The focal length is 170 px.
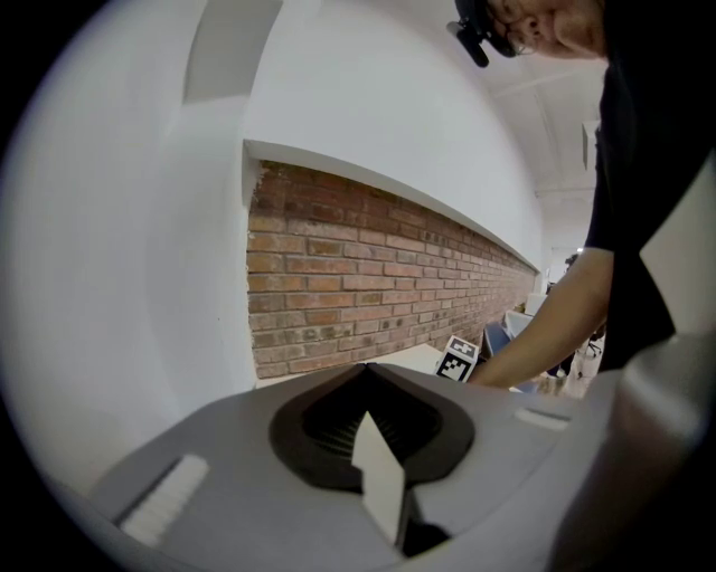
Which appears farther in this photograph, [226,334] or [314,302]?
[314,302]

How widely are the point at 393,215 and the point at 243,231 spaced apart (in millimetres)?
540

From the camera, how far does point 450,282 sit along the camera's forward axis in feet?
3.01

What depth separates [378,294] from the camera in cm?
67.1

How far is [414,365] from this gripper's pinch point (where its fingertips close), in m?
0.66

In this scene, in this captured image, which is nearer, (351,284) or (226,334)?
(226,334)

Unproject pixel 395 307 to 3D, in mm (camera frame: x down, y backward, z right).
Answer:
(96, -727, 159)

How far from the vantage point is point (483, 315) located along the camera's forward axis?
1283 mm

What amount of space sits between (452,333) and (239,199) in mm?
1265

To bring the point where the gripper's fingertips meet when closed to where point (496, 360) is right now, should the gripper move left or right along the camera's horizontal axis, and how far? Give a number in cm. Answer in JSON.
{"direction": "right", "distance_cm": 25.2}

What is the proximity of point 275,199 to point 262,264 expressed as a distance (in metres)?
0.20

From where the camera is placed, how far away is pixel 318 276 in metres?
0.54

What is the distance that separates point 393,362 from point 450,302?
0.53 m

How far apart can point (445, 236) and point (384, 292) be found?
498mm

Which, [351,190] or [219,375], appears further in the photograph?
[351,190]

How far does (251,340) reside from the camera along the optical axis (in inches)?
18.13

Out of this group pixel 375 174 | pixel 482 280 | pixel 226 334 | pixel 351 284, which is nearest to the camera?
pixel 226 334

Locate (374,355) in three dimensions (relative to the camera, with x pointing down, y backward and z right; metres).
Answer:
(0.308, -0.709, 0.066)

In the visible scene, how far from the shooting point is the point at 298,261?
503 mm

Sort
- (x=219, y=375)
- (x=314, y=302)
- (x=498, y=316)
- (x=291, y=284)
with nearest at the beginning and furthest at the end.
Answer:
(x=219, y=375) < (x=291, y=284) < (x=314, y=302) < (x=498, y=316)

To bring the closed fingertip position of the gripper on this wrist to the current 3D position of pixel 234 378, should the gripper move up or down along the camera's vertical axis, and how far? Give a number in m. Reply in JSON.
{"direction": "down", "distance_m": 0.149}

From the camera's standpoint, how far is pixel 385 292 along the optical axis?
2.250ft

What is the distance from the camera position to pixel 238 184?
318 millimetres

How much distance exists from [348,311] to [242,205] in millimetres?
478

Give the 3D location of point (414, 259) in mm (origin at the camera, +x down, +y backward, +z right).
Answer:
(-120, -743, 251)

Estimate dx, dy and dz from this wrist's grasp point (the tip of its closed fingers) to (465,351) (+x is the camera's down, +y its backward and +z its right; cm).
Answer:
(7.6, -17.9, 20.2)

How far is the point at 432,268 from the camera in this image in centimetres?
81.5
